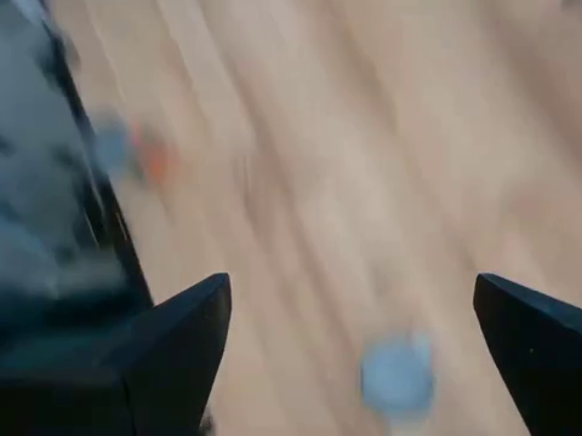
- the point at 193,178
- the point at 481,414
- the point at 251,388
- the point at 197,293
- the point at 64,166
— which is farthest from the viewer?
the point at 64,166

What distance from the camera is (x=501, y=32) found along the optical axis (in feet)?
1.17

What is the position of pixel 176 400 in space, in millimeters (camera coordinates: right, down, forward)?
(-22, 35, 76)

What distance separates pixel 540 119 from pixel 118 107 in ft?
1.56

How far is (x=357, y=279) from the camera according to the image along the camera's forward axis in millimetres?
386

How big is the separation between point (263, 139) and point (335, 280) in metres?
0.17

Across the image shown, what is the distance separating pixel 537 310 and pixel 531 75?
35.0 centimetres

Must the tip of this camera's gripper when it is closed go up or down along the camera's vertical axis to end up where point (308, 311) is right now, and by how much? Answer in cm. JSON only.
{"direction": "down", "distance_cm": 7.6}

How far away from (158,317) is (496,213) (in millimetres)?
345

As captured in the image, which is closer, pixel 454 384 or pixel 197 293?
pixel 197 293

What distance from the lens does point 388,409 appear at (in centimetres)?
31.5

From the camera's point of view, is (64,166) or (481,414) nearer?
(481,414)

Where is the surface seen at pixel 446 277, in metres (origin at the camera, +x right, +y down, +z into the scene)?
(0.146, 0.056, 0.358)

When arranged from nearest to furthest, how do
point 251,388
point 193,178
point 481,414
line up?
1. point 481,414
2. point 251,388
3. point 193,178

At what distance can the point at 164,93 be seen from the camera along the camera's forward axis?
48.7 centimetres

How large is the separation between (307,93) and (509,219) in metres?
0.24

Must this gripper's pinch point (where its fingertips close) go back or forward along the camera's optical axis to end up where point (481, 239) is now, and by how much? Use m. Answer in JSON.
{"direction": "forward", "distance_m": 0.242}

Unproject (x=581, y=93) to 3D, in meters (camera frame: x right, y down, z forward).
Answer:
(0.259, -0.111, 0.330)

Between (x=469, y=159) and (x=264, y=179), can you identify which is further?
(x=264, y=179)

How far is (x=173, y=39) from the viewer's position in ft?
1.61

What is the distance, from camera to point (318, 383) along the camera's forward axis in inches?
15.39

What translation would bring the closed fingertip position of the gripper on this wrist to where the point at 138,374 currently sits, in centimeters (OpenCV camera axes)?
(-4.3, 0.5, -4.5)

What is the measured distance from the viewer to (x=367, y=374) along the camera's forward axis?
32.3cm

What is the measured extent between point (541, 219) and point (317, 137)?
22.7 centimetres

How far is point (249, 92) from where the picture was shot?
444 mm

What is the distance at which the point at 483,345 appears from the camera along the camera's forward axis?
1.126 ft

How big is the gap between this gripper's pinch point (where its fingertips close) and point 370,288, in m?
0.28
